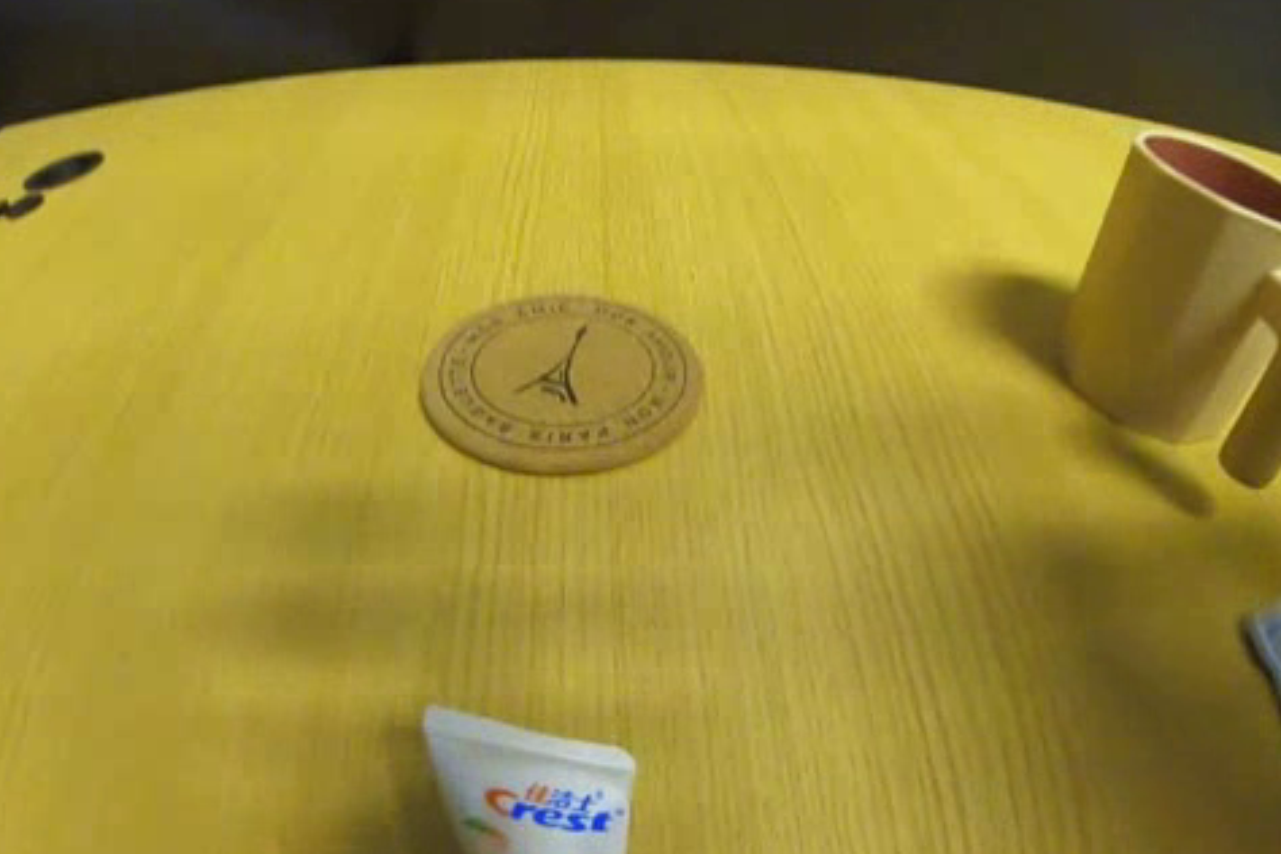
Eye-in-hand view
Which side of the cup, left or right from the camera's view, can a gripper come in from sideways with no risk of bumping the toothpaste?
Right
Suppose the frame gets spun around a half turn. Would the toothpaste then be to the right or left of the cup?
Right
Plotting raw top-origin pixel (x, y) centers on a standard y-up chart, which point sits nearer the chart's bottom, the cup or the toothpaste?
The cup
